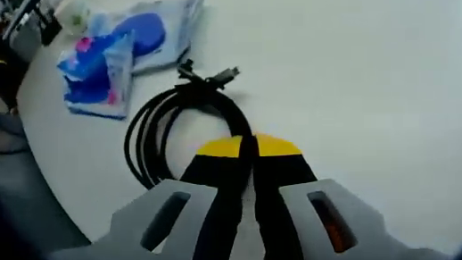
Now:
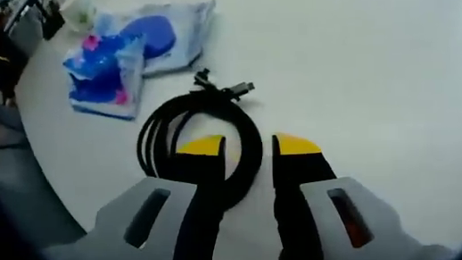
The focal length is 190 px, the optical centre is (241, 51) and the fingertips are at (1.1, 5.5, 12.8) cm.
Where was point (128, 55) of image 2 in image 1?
[116, 53]
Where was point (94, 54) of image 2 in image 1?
[86, 55]
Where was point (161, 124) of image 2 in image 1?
[151, 122]
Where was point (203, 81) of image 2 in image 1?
[188, 74]
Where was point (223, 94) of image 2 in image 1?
[208, 84]
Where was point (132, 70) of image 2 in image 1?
[121, 69]
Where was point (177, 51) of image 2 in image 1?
[167, 47]
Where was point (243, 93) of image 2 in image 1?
[228, 80]
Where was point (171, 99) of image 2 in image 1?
[158, 95]
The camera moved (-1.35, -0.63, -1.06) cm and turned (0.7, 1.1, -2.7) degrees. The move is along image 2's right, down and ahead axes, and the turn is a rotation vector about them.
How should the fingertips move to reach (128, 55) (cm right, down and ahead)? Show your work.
Same point in image 1: (116, 53)
Lens distortion: too large to triangulate
Depth ≈ 17.4 cm
Right of the camera ≈ -11.8 cm
Down from the camera ≈ 0.4 cm
From the fingertips = (right, down, depth) − fingertips = (-11.8, 0.4, 17.4) − (1.1, 5.5, 12.8) = (-12.9, -5.1, 4.6) cm
Between the fingers? no
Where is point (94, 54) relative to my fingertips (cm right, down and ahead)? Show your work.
Same point in image 1: (86, 55)
Lens distortion: too large to triangulate
Depth ≈ 20.3 cm
Right of the camera ≈ -20.2 cm
Down from the camera ≈ 0.3 cm
From the fingertips = (right, down, depth) − fingertips = (-20.2, 0.3, 20.3) − (1.1, 5.5, 12.8) = (-21.3, -5.2, 7.5) cm
Between the fingers? no
